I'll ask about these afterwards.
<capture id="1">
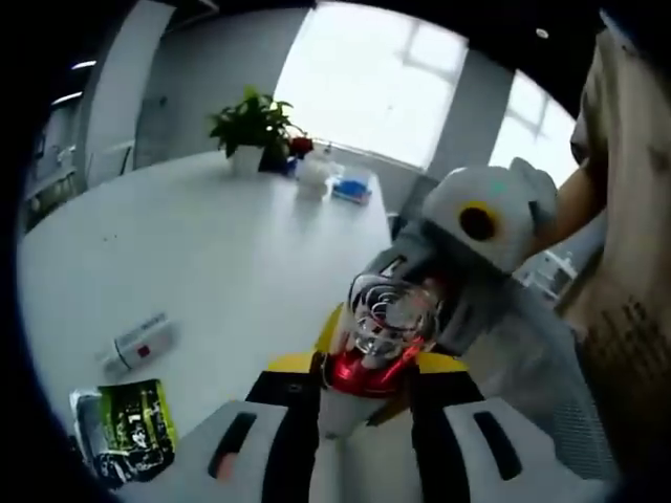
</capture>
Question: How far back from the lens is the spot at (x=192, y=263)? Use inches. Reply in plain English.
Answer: The distance from the camera to the spot at (x=192, y=263) is 11.4 inches.

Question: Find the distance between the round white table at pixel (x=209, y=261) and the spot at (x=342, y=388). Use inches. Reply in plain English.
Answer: From the round white table at pixel (x=209, y=261) to the spot at (x=342, y=388) it is 12.9 inches.

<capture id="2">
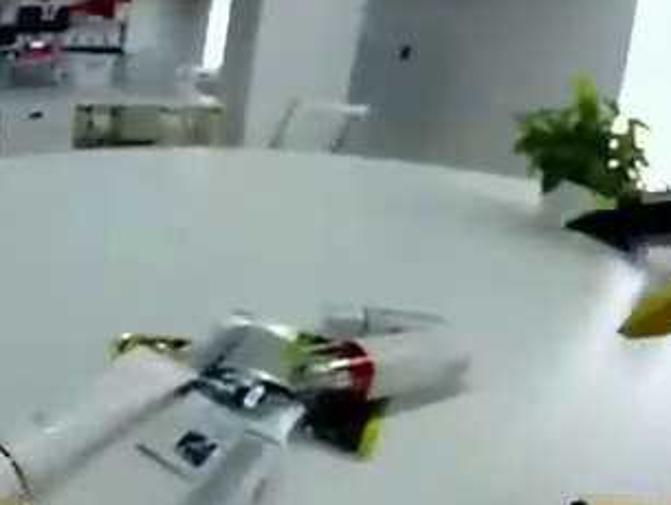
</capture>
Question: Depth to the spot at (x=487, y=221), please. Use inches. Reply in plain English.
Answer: From where the picture was taken, the spot at (x=487, y=221) is about 38.5 inches away.

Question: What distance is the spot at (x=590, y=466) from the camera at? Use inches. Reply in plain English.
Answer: The distance from the camera to the spot at (x=590, y=466) is 12.4 inches.

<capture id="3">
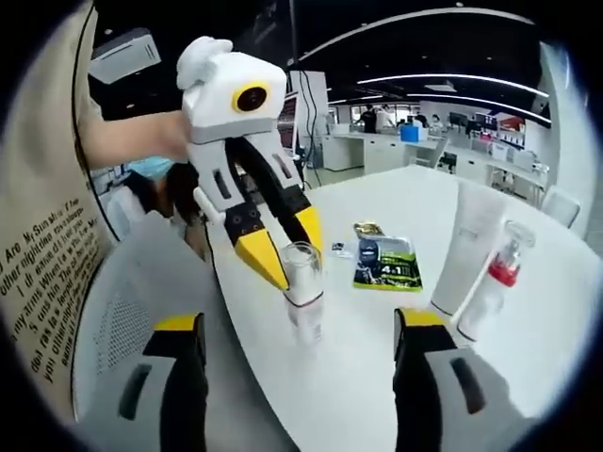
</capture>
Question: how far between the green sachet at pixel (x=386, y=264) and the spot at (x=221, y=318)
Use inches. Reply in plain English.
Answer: Measured point to point, the green sachet at pixel (x=386, y=264) and the spot at (x=221, y=318) are 11.6 inches apart.

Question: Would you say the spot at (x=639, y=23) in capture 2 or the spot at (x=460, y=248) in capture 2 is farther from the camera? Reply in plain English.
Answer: From the camera's viewpoint, the farther of the spot at (x=639, y=23) in capture 2 and the spot at (x=460, y=248) in capture 2 is the spot at (x=639, y=23) in capture 2.

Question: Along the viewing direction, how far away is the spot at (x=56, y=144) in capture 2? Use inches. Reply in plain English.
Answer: Looking through the camera, the spot at (x=56, y=144) in capture 2 is about 78.6 inches away.

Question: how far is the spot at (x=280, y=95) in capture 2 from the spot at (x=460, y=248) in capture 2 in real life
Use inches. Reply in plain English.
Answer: distance from the spot at (x=460, y=248) in capture 2 to the spot at (x=280, y=95) in capture 2 is roughly 90.6 inches

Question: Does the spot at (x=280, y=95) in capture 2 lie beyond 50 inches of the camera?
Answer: yes

